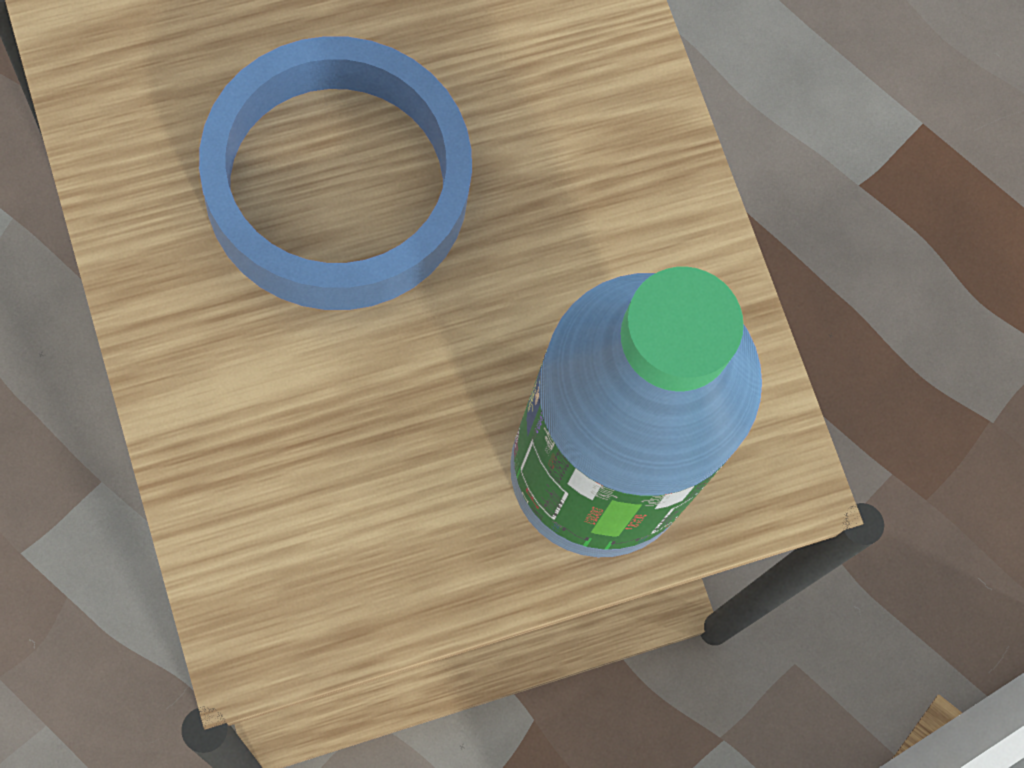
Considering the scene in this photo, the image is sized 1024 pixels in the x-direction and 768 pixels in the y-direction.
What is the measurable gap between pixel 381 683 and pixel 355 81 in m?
0.320

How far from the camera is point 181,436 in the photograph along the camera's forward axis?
23.54 inches

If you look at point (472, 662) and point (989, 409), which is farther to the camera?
point (989, 409)

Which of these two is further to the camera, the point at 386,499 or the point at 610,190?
the point at 610,190

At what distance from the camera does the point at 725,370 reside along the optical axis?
1.545ft

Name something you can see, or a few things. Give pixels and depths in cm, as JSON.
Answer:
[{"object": "bottle", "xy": [634, 409], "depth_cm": 47.1}]

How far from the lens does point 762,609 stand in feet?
2.465

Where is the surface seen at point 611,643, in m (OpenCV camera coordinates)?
(0.048, 0.125, 0.846)

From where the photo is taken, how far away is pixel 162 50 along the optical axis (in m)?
0.637

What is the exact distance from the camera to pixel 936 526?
88.7 centimetres

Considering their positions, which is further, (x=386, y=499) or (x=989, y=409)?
(x=989, y=409)

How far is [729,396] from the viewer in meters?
0.478

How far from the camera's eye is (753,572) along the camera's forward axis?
0.873 m

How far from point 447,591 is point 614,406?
14.2cm

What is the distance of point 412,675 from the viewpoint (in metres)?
0.833

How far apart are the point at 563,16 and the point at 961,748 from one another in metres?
0.345

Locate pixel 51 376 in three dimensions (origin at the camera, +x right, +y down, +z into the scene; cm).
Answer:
(-22.8, -0.4, 86.9)

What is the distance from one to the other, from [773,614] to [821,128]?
26.5cm
